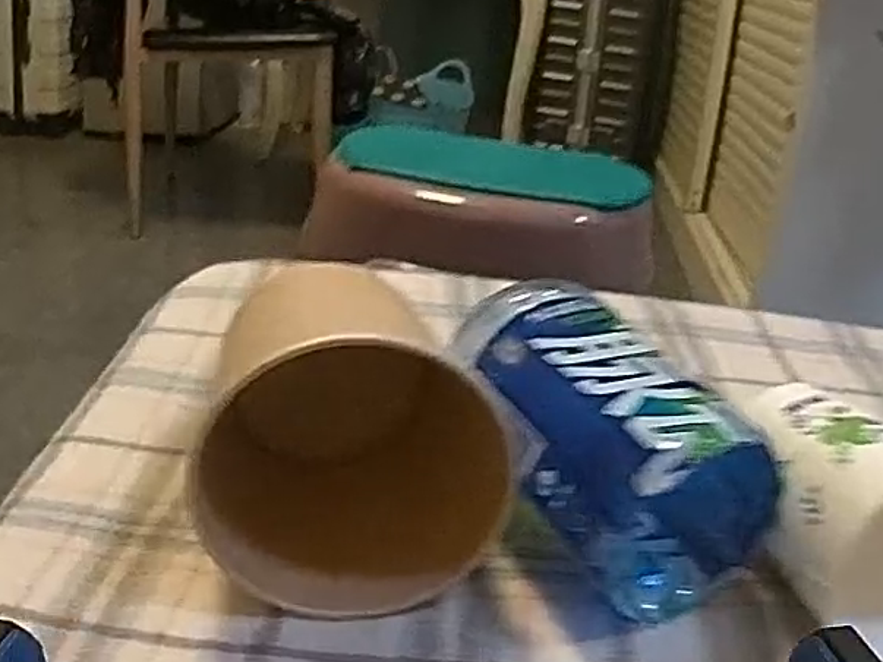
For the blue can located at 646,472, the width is 57 millimetres.
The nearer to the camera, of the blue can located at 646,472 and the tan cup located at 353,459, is the blue can.
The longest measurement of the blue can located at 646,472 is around 116 millimetres.
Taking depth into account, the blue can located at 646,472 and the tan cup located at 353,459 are 115 millimetres apart.
